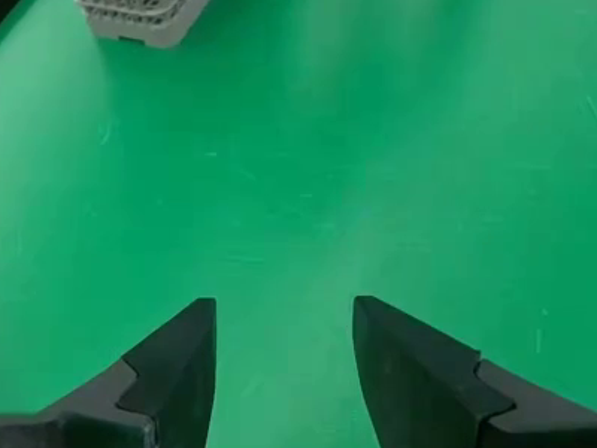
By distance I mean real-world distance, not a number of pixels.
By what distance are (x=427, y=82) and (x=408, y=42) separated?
0.133 ft

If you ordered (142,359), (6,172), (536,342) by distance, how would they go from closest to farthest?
(142,359), (536,342), (6,172)

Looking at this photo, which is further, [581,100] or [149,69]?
[149,69]

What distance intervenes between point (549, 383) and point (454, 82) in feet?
0.63

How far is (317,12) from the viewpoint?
375 mm

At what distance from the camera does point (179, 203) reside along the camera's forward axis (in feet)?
0.96

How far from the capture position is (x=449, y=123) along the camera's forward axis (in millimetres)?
313

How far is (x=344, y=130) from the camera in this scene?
1.032 feet

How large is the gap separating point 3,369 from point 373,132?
25.6 centimetres

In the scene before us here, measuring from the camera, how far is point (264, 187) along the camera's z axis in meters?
0.29

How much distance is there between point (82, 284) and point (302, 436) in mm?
148

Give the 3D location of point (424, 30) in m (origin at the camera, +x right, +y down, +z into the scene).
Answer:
(0.087, -0.136, 0.357)

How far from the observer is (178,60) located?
359 millimetres

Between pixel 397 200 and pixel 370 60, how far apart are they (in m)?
0.12

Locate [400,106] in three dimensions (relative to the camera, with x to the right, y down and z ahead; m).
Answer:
(0.064, -0.075, 0.322)

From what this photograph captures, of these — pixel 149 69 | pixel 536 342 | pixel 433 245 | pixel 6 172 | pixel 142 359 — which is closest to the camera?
pixel 142 359

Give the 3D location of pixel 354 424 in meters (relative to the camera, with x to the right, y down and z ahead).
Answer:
(0.025, 0.093, 0.224)

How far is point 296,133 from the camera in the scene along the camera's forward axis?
31.5 centimetres

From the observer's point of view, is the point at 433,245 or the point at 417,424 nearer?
the point at 417,424

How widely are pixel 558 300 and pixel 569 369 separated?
0.03 m

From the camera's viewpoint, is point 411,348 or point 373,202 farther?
point 373,202

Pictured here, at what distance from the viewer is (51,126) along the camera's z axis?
33.3cm

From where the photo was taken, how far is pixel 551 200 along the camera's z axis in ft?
0.92
